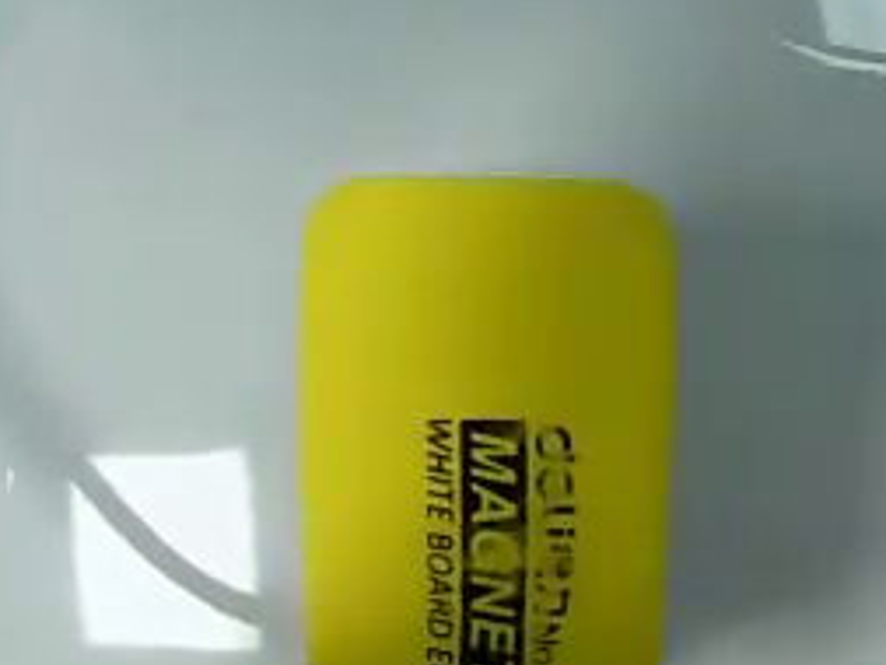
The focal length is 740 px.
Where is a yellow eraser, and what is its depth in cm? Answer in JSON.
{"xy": [488, 313], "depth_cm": 9.3}
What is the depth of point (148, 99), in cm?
14.7
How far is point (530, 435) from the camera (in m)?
0.090
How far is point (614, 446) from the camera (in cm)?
9.1
